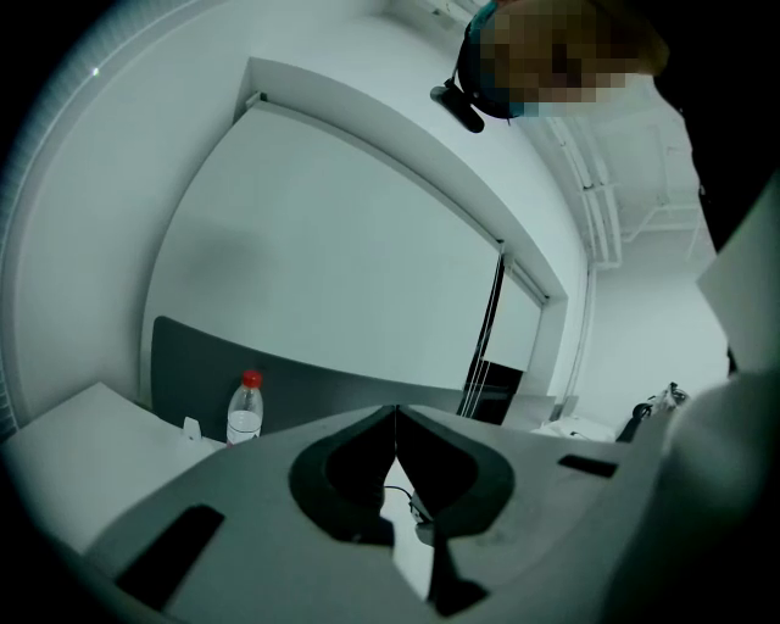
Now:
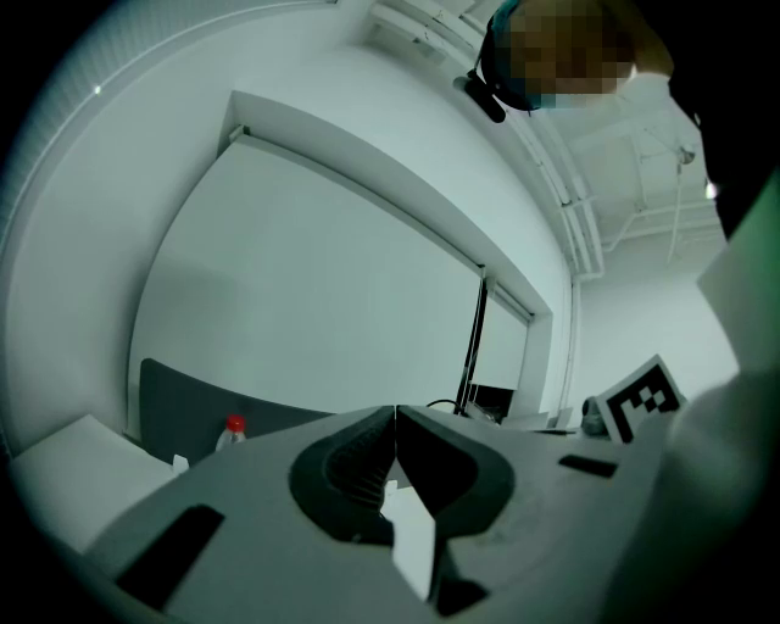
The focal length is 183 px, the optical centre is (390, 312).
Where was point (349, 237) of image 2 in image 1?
[370, 201]
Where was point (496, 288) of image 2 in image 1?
[514, 265]
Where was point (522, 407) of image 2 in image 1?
[530, 389]
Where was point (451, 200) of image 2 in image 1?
[474, 170]
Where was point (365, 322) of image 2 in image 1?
[383, 288]
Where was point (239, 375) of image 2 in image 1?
[256, 337]
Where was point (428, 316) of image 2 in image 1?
[446, 286]
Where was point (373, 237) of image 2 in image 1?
[394, 203]
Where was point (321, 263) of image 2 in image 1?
[341, 226]
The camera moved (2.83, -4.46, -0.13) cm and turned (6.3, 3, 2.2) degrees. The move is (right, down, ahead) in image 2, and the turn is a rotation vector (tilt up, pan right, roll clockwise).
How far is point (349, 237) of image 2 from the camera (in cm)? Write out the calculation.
In image 1: (370, 201)
Lens distortion: too large to triangulate
Depth ≈ 56.9 cm
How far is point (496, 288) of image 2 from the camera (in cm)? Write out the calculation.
In image 1: (514, 265)
Lens distortion: too large to triangulate
Depth ≈ 103.2 cm
